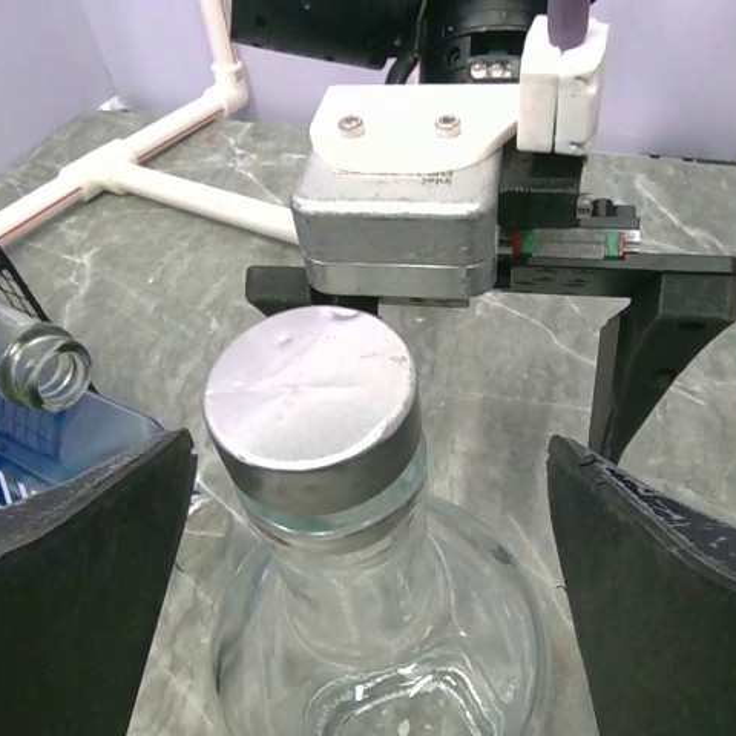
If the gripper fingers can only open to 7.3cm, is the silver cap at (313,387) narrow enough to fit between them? yes
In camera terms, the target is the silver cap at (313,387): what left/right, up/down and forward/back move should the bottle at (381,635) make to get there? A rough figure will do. left: 1cm; up: 5cm; back: 3cm
